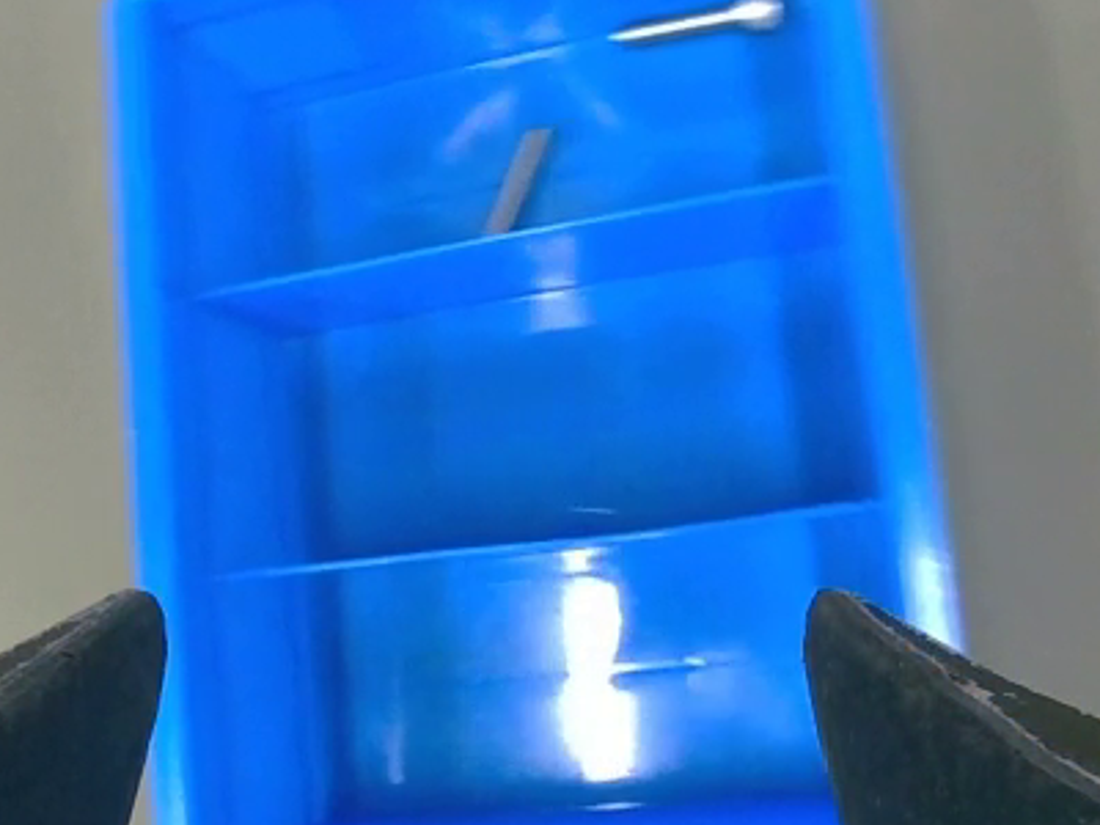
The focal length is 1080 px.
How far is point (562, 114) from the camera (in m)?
0.350
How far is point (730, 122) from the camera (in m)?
0.335
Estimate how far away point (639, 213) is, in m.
0.283
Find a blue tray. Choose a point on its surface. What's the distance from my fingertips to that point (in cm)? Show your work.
Where the fingertips would meet: pixel (481, 609), depth ≈ 14.9 cm
Blue tray: pixel (499, 507), depth ≈ 34.4 cm
Ahead = object depth − fingertip depth = 34.4 − 14.9 = 19.5 cm
Right of the fingertips ≈ 0.1 cm
Down from the fingertips ≈ -0.6 cm
Straight-line distance = √(ahead² + right² + down²) = √(19.5² + 0.1² + (-0.6)²) = 19.5 cm
